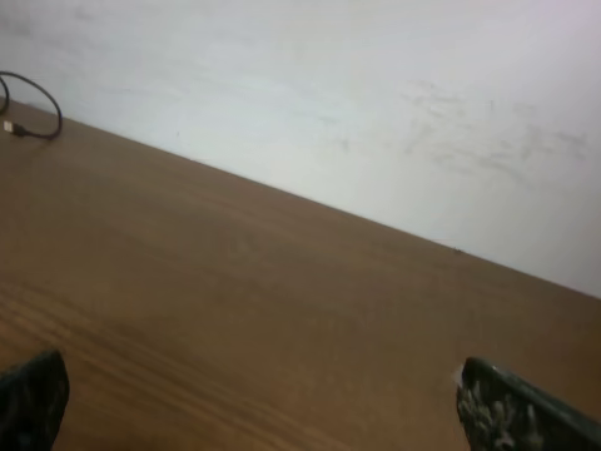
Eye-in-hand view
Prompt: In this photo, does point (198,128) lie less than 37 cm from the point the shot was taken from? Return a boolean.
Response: False

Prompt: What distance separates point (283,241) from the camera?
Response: Approx. 51.7 cm.

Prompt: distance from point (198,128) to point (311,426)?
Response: Approx. 49.6 cm.

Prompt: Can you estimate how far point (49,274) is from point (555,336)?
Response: Approx. 54.8 cm.

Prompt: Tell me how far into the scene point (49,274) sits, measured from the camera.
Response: Approx. 34.9 cm.

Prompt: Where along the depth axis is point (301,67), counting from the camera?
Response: Approx. 57.9 cm.

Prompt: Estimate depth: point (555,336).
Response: Approx. 49.4 cm.

